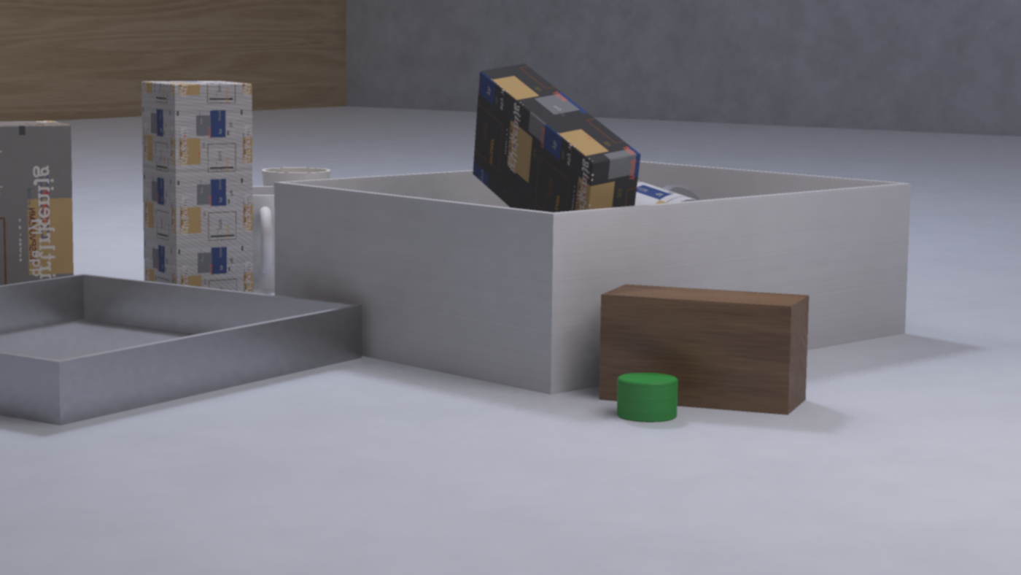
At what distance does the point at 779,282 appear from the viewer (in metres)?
1.469

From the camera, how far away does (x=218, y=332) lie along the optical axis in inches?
51.57

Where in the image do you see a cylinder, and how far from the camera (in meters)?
(647, 397), 1.224 meters

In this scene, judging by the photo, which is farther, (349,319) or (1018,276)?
(1018,276)

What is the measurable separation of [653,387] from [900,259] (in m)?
0.421

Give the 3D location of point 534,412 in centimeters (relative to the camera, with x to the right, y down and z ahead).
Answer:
(1.5, 7.9, 125.3)

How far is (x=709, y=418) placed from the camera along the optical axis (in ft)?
4.074

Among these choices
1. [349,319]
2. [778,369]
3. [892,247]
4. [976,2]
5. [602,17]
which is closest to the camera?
[778,369]

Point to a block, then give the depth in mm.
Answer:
(708, 345), 1267 mm

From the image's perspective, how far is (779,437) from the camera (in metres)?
1.188

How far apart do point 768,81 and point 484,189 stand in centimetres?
307.7

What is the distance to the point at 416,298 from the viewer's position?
55.25 inches

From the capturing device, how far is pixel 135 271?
6.249 ft

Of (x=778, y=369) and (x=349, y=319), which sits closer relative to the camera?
(x=778, y=369)

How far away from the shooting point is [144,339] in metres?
1.494

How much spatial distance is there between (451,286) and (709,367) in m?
0.206

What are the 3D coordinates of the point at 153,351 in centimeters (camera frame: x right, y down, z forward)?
(-22.6, 4.0, 125.9)

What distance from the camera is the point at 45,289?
1.550 m

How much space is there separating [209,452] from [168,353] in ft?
0.524
